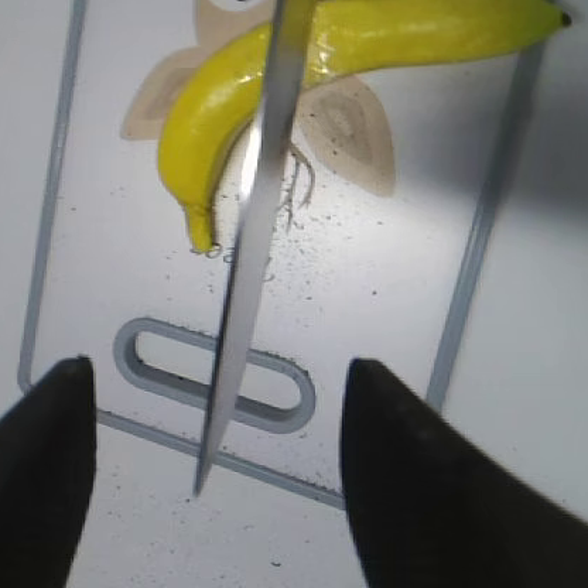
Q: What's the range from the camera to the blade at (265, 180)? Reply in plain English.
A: 13.3 inches.
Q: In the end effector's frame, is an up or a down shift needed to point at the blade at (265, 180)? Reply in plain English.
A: Shift down.
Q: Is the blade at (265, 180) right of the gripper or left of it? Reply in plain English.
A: Right, no doubt.
